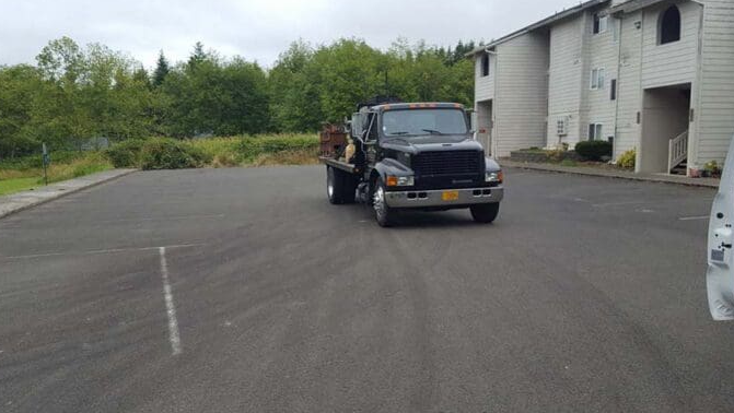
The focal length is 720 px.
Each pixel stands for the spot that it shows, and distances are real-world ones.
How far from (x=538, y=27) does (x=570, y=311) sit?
113 ft

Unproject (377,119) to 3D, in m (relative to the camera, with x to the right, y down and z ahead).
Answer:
(0.22, -1.74, 14.40)

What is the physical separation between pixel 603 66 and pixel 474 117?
20.5m

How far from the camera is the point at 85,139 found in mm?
56437

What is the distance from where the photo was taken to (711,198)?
16.8 meters

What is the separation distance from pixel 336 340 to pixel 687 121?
24504 millimetres

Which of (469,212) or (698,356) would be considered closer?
(698,356)

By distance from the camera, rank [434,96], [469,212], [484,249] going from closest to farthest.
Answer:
[484,249], [469,212], [434,96]

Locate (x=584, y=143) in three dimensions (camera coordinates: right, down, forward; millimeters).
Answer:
(9778, -2825, 31963)

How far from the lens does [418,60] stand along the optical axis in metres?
79.6

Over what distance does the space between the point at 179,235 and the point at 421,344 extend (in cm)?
828

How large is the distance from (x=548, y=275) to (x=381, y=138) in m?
6.36

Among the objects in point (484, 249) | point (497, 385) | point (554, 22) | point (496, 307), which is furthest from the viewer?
point (554, 22)

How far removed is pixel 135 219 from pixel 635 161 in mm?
19263

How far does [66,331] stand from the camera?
664 cm

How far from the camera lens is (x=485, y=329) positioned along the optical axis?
246 inches

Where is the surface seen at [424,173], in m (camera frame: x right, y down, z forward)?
(1.02, -0.59, 12.64)

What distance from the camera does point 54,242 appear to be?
12886mm

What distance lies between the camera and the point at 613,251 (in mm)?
9975

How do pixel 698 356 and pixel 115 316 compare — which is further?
pixel 115 316

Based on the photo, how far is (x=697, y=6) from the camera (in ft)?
76.8

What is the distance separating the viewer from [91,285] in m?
8.79

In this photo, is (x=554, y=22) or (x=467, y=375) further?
(x=554, y=22)
